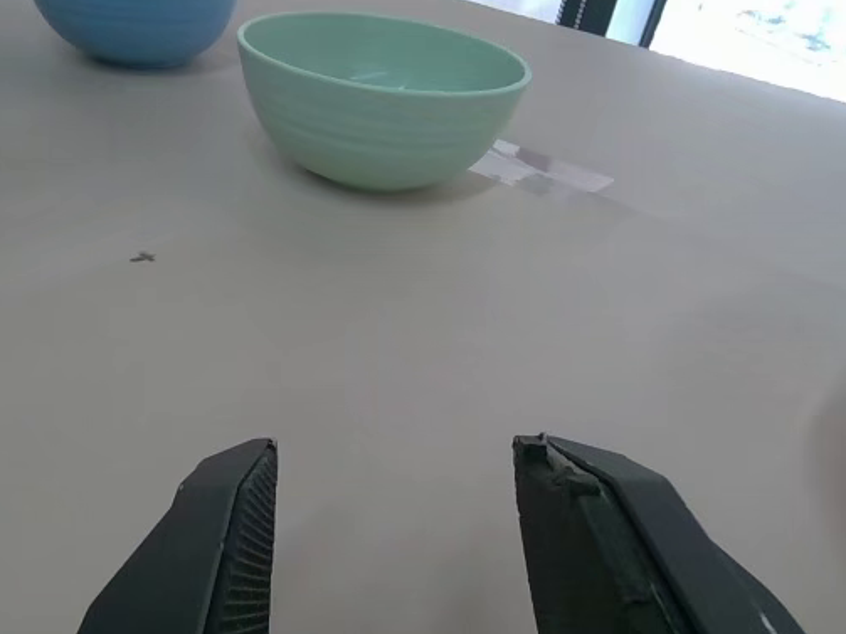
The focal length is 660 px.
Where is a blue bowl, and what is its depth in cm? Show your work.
Position in the image: (126, 26)
Edges: (51, 26), (224, 26)
Size in the image = 224 − 51 = 173 px
Physical size ≈ 9.7 cm
Depth = focal length × physical size / size in the image = 660 × 9.7 / 173 = 37.0 cm
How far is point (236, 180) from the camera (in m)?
0.294
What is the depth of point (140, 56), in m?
0.380
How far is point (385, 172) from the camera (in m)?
0.275
